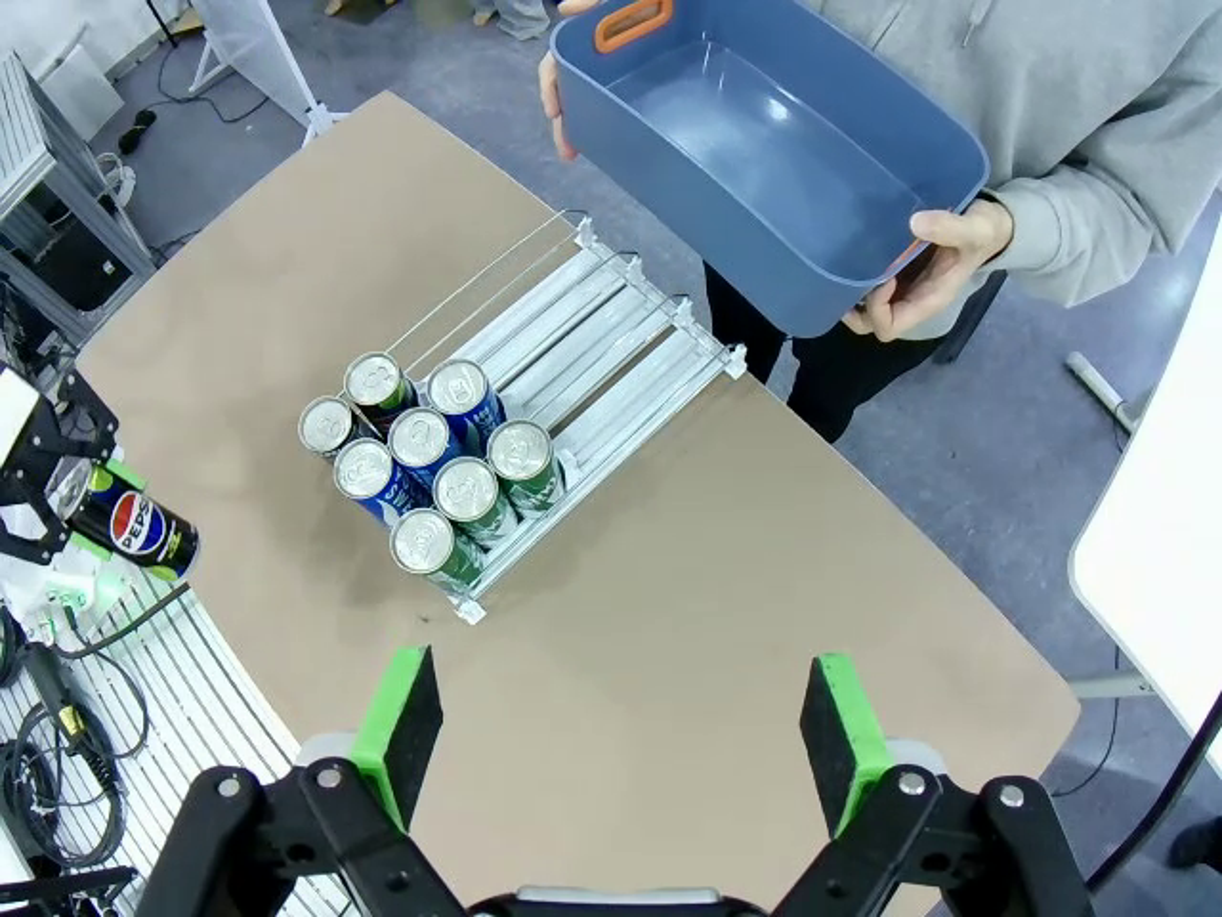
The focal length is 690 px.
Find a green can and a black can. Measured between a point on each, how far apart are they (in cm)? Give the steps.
Green can: pixel (524, 463), depth ≈ 53.3 cm
Black can: pixel (107, 511), depth ≈ 39.3 cm
Gap in the image plane ≈ 28.9 cm
Depth gap = 53.3 − 39.3 = 14.0 cm
Total distance = √(gap in the image plane² + depth gap²) = √(28.9² + 14.0²) = 32.1 cm
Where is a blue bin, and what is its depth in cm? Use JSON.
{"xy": [739, 115], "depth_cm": 51.0}
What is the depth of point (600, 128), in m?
0.456
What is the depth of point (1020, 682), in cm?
60.1
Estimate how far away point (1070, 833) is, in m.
1.295
